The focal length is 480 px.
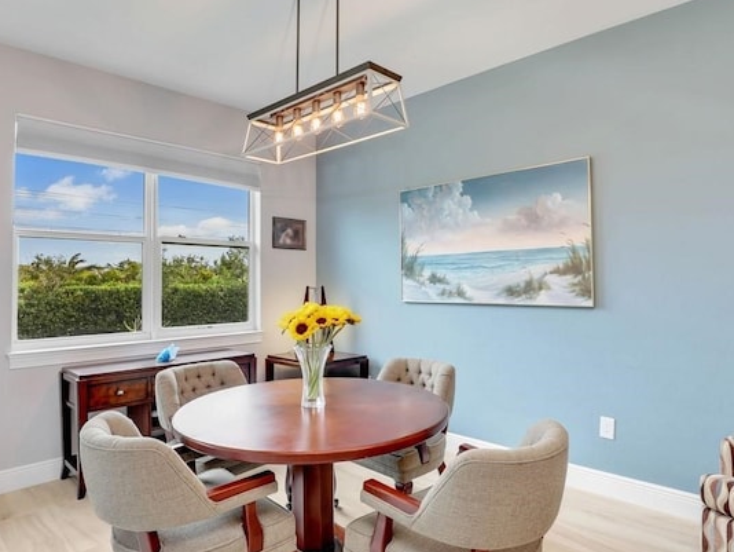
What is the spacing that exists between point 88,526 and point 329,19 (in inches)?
122

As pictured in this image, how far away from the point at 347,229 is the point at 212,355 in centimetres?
166

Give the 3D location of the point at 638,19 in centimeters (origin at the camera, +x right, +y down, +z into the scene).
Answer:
(156, -146, 283)

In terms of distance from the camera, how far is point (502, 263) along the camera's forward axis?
132 inches

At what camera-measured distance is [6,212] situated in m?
3.02

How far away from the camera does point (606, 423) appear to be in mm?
2904

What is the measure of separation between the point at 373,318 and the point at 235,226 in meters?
1.48

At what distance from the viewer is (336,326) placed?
2127mm

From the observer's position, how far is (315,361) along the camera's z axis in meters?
2.13

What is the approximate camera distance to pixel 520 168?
3302 millimetres

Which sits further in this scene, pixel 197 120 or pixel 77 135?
pixel 197 120

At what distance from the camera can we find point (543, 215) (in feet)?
10.4

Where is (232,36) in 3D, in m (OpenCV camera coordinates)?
(-0.81, -1.45, 2.95)

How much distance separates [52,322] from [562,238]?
3.48 meters

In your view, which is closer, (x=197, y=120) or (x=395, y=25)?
(x=395, y=25)

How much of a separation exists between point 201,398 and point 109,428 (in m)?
0.63

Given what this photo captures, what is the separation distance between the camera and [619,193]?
2.89 meters

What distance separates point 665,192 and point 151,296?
3.56 m

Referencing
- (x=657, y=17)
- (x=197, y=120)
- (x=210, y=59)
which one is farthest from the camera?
(x=197, y=120)

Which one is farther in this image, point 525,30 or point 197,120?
point 197,120

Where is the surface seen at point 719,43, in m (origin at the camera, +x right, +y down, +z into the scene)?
(1.84, -1.21, 2.58)

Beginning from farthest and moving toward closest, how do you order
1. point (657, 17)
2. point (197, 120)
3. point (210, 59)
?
point (197, 120) > point (210, 59) > point (657, 17)

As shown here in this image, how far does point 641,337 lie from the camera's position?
2791 mm
